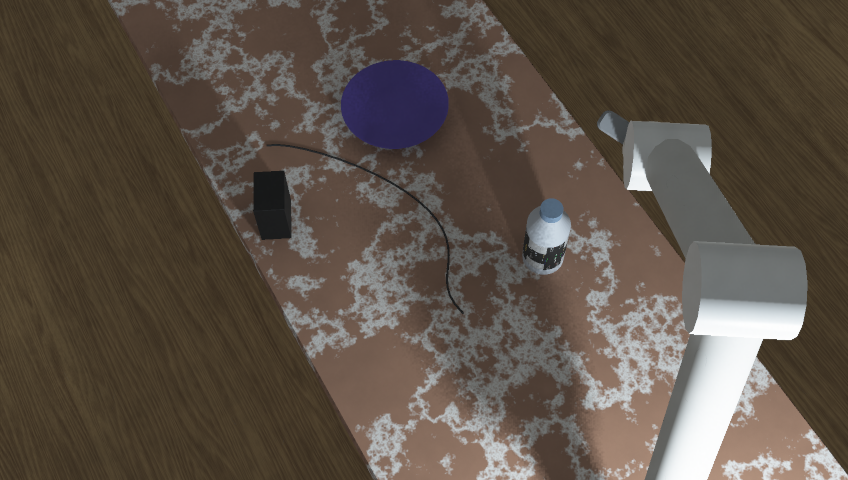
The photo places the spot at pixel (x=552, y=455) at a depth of 1.39 m.
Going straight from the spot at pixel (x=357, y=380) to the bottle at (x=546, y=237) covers 0.32 m.
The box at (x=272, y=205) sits 1.48 m from the camera.
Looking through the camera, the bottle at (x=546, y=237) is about 1.43 m away.
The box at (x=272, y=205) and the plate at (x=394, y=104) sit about 0.29 m from each other.
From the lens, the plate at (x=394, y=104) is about 1.65 m away.
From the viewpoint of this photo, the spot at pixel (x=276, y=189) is 1.49 m away.
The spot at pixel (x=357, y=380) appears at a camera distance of 1.45 m.
